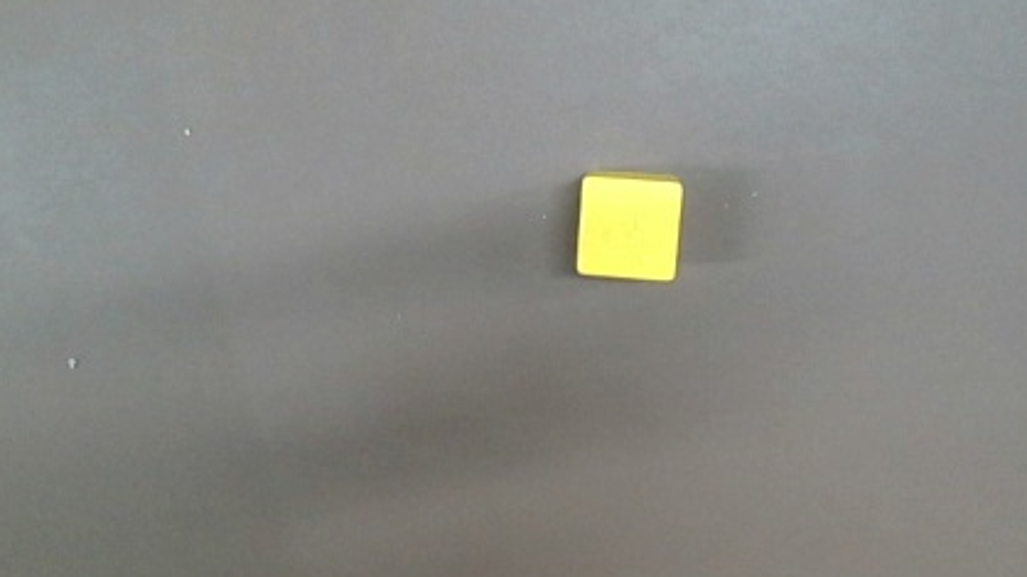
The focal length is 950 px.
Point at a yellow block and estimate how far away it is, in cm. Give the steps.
Position in the image: (630, 229)
Opposite edges: (626, 279), (632, 176)
Apparent size = √((632 - 626)² + (279 - 176)²) = 103 px
True size ≈ 5.3 cm
Depth = focal length × true size / apparent size = 950 × 5.3 / 103 = 48.9 cm
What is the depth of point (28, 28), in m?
0.512
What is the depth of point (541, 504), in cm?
55.8
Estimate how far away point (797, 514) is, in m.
0.554
